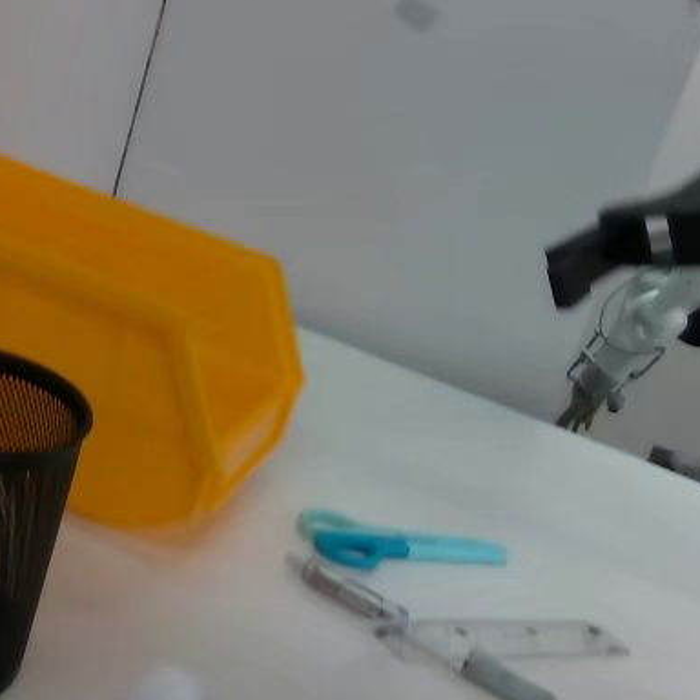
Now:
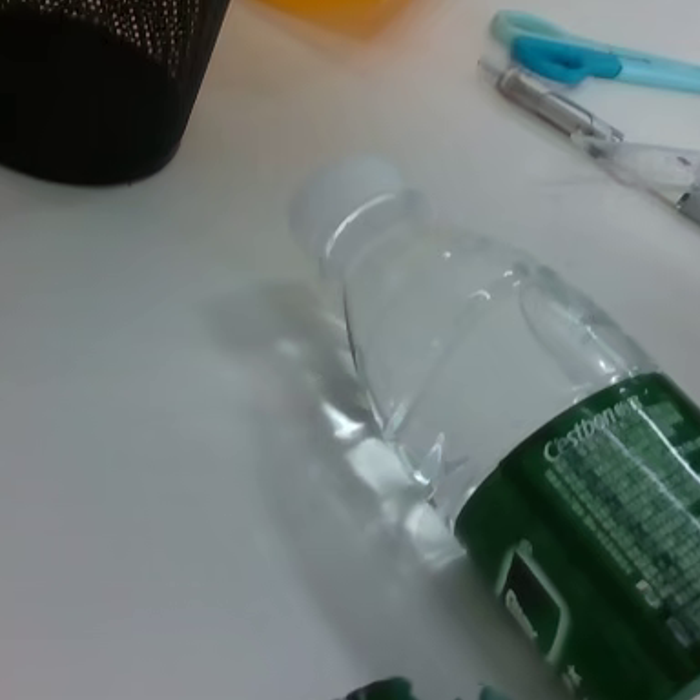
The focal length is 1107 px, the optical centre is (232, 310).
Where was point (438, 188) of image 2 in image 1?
[251, 678]
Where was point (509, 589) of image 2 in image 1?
out of view
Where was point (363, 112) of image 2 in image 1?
[185, 614]
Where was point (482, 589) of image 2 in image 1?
out of view
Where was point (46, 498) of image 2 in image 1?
out of view
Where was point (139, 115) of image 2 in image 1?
out of view
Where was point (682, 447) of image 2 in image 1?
out of view
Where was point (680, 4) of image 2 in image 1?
[461, 485]
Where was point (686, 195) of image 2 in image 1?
[466, 663]
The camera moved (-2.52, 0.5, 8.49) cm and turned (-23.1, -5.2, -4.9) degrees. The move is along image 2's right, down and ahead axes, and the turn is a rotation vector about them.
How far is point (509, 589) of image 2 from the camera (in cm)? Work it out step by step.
Match in image 1: out of view, so can't triangulate
Estimated depth ≈ 23.6 cm
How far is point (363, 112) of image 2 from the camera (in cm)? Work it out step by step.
Match in image 1: (185, 614)
Lens distortion: small
Corrected for the turn = (185, 614) rotated by (23.1, 5.2, 4.9) degrees = (281, 159)
Disparity in x = 281 - 363 = -82 px
Pixels from centre = 281 - 232 = 49 px
Depth = (focal length × move right - pixels from centre × move ahead) / disparity = (1107 × (-2.52) - 49 × 8.49) / (-82) = (-2789.64 - 416.01) / (-82) = -3205.65 / (-82) = 39.1 cm
